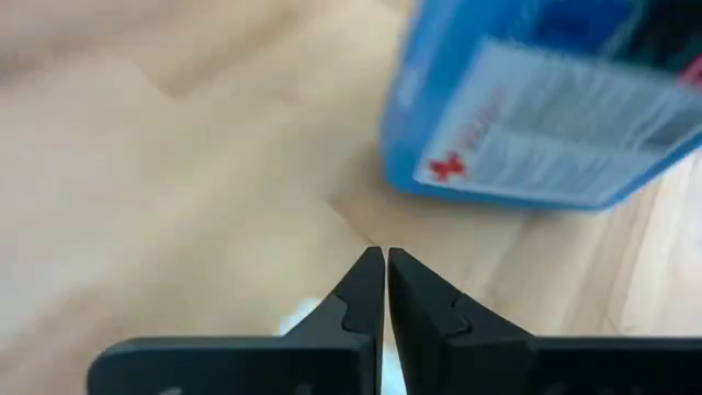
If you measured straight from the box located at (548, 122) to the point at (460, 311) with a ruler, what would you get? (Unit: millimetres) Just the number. 113
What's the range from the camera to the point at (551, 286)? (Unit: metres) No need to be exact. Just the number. 0.22
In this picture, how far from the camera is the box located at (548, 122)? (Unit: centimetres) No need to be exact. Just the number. 15
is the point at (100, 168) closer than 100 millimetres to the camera No.
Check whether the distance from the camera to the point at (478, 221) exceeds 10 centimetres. Yes.
